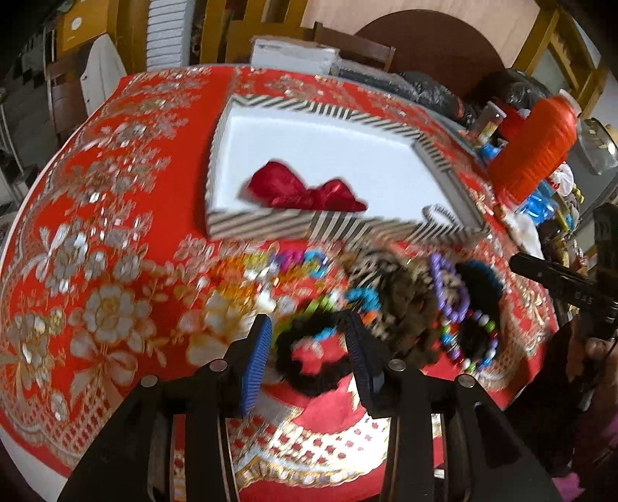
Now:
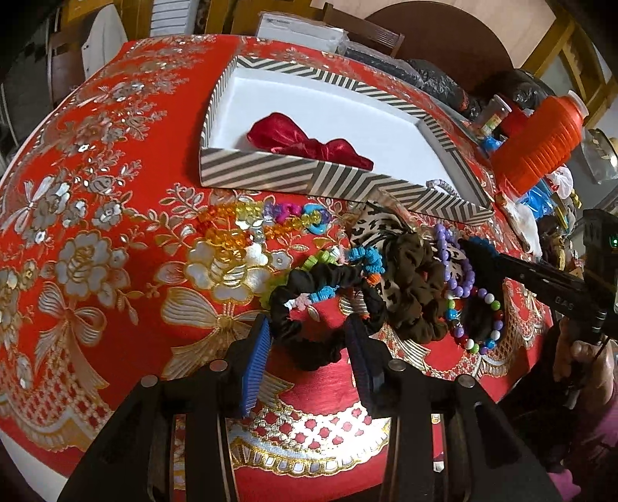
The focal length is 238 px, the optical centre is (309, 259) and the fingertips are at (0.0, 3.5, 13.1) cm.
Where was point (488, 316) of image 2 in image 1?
[482, 337]
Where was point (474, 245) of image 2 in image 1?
[470, 270]
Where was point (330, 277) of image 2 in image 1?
[329, 321]
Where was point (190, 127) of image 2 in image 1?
[194, 175]
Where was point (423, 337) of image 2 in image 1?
[418, 363]
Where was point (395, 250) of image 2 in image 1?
[390, 286]
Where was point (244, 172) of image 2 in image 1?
[248, 226]
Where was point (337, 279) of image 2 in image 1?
[334, 324]
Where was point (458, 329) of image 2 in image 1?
[453, 352]
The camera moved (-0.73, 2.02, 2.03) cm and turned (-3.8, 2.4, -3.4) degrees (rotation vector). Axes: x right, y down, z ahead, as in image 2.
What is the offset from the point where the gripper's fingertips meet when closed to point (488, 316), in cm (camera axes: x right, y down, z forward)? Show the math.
In image 1: (482, 337)
Lens distortion: noticeable, but triangulation still works here
With the camera's turn undone = (482, 337) rotated by (3.8, -2.4, 3.4) degrees = (460, 327)
Disparity in x = 460 − 488 = -28 px
Pixels from centre = 460 − 309 = 151 px
Depth = (focal length × move right − pixels from centre × move ahead) ÷ disparity = (238 × (-0.73) − 151 × 2.03) ÷ (-28) = (-173.74 − 306.53) ÷ (-28) = -480.27 ÷ (-28) = 17.2 cm
Right of the camera ≈ 16.7 cm
Down from the camera ≈ 5.3 cm
Offset = (right, down, depth) − fingertips = (16.7, 5.3, 17.2) − (0.0, 3.5, 13.1) = (16.7, 1.8, 4.1) cm
Between the fingers? no
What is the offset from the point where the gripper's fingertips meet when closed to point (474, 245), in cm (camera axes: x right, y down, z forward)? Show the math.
In image 1: (470, 270)
Lens distortion: too large to triangulate
Depth ≈ 21.0 cm
Right of the camera ≈ 17.6 cm
Down from the camera ≈ -1.5 cm
Offset = (right, down, depth) − fingertips = (17.6, -1.5, 21.0) − (0.0, 3.5, 13.1) = (17.6, -5.0, 7.9) cm
Between the fingers? no
